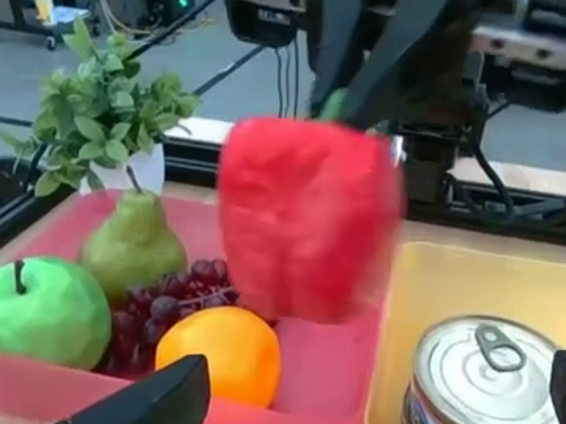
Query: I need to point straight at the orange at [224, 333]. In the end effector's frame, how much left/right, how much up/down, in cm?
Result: 7.3 left, 7.4 down
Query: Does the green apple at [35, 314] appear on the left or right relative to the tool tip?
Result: left
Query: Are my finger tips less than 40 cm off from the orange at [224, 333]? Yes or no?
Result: yes
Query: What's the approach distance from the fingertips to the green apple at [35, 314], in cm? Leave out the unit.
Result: 16.5
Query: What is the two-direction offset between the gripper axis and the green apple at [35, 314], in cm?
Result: 17.8 left, 6.0 down
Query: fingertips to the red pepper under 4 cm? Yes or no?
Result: no
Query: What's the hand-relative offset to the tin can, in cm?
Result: 5.8 right, 8.6 down, 10.5 forward
